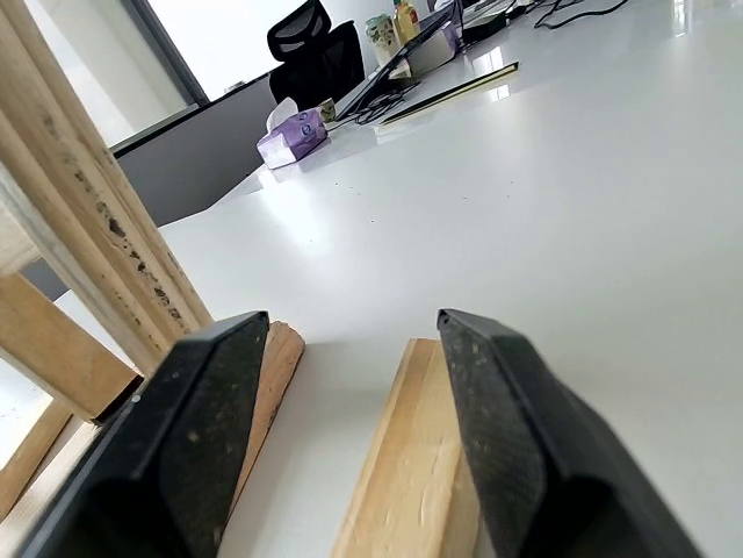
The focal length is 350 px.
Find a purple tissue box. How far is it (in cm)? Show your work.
Pixel: (300, 133)
Opposite edges: (264, 158), (321, 120)
Apparent size = sqrt((321 - 264)**2 + (158 - 120)**2) = 69 px
Physical size ~ 14.3 cm
Depth = focal length * physical size / apparent size = 350 * 14.3 / 69 = 72.5 cm
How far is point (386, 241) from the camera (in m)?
0.274
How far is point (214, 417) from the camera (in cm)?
7.0
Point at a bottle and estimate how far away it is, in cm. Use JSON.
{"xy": [406, 16], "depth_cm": 100.3}
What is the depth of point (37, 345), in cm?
19.3
